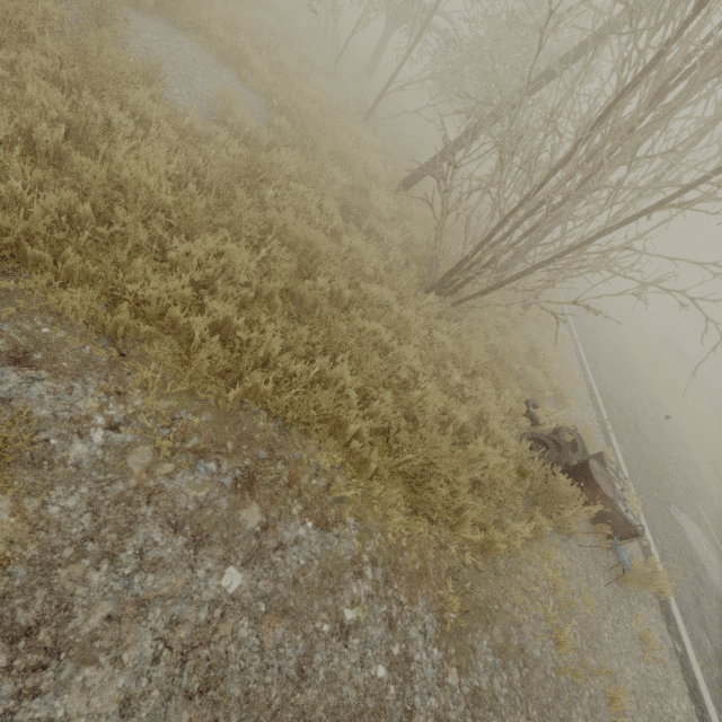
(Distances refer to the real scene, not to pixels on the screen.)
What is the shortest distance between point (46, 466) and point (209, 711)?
1808mm

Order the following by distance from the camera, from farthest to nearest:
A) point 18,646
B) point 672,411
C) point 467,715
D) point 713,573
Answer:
point 672,411 → point 713,573 → point 467,715 → point 18,646

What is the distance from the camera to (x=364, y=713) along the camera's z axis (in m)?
2.65

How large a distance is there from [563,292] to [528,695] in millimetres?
15830

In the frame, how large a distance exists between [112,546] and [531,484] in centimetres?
513

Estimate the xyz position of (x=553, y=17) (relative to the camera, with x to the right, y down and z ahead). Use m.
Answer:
(5.17, -9.24, 9.71)

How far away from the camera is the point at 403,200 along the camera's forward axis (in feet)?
27.1

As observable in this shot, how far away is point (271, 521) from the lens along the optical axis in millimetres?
3002

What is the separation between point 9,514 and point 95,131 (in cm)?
393

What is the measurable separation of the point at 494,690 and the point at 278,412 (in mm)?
3259

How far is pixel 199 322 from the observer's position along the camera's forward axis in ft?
10.6

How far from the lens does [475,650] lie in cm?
349

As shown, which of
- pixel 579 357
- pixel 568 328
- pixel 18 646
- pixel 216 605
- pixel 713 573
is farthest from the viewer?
pixel 568 328

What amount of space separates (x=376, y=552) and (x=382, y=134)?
1148 cm

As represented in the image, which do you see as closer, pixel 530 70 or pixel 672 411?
pixel 530 70

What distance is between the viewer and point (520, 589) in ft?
13.7

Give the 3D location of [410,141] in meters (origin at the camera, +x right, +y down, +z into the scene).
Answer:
(1.79, -8.01, 13.18)

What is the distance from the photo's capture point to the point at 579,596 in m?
4.71

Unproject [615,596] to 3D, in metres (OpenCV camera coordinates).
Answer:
(3.69, 3.41, 5.23)

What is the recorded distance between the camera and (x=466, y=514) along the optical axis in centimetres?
422

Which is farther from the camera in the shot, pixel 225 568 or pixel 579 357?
pixel 579 357

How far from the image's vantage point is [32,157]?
3.34m

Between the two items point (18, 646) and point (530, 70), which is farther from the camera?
point (530, 70)
